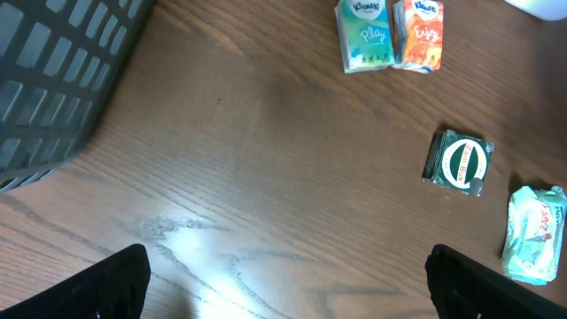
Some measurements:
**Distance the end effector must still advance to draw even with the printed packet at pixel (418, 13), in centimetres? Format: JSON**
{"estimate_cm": 26.9}

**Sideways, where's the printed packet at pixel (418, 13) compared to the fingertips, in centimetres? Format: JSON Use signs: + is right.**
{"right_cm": 14.1}

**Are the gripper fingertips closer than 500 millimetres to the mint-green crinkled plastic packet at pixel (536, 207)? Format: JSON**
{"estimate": true}

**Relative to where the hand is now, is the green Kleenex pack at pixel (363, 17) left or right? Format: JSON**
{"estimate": "right"}

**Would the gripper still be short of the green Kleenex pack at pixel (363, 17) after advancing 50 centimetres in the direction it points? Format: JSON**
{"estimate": false}

